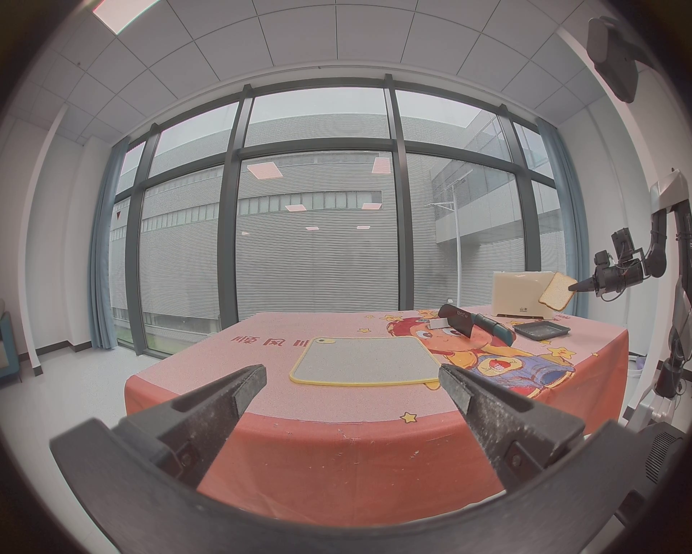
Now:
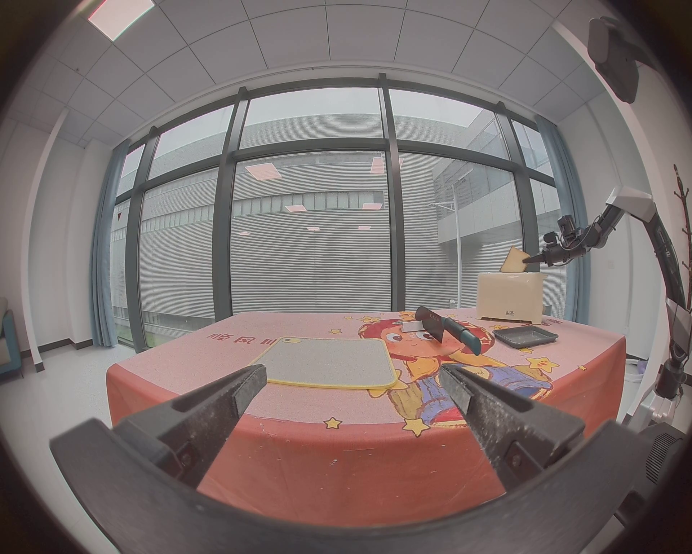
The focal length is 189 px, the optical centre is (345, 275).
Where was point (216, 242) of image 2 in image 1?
[221, 241]
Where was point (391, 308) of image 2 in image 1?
[400, 307]
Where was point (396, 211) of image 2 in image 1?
[405, 210]
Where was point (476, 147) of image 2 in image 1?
[475, 148]
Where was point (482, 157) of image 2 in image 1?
[485, 159]
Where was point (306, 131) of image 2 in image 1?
[313, 130]
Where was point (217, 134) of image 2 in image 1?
[220, 132]
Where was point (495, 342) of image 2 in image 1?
[517, 336]
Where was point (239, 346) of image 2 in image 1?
[271, 349]
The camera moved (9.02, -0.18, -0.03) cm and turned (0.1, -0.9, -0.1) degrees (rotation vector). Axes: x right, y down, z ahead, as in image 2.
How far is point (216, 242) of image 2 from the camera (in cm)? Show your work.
Same point in image 1: (221, 241)
Lens distortion: too large to triangulate
Depth ≈ 136.2 cm
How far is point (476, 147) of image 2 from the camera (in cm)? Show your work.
Same point in image 1: (475, 148)
Lens distortion: too large to triangulate
Depth ≈ 139.2 cm
